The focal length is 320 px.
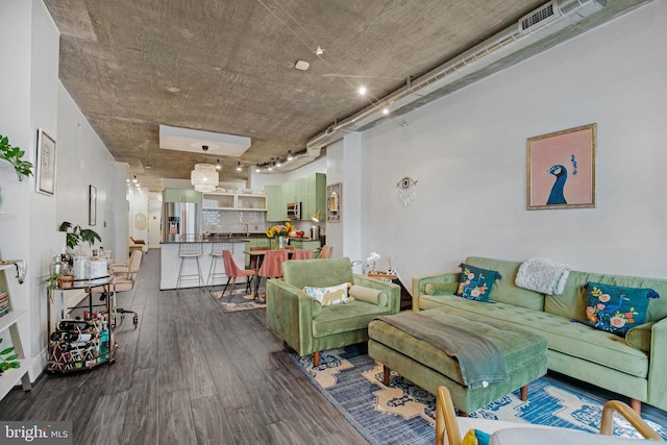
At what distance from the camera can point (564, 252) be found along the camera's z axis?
3330 millimetres

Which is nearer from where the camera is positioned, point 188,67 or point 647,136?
point 647,136

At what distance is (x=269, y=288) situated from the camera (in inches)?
143

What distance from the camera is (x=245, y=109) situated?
17.4 ft

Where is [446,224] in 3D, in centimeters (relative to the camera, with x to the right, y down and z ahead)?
(165, 3, 468)

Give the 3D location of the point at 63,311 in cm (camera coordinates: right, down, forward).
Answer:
(-293, 96, 347)

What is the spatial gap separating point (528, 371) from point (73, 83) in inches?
242

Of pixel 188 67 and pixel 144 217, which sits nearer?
pixel 188 67

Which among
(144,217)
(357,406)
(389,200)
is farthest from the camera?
(144,217)

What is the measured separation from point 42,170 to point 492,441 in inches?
148

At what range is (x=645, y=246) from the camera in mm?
2777

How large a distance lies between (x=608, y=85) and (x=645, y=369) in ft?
8.13

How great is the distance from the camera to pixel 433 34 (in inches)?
129

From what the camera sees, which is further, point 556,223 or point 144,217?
point 144,217

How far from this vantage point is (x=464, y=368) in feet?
6.50

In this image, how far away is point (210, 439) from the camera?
2.01m

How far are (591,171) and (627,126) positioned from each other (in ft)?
1.50

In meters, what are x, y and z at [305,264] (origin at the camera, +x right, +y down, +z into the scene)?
(-0.32, 0.48, 3.72)

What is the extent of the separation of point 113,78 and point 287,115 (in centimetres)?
250

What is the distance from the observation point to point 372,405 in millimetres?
2391

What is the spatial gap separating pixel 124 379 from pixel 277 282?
1578 millimetres

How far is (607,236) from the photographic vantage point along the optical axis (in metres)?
3.02

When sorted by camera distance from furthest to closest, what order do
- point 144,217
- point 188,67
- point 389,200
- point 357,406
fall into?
1. point 144,217
2. point 389,200
3. point 188,67
4. point 357,406
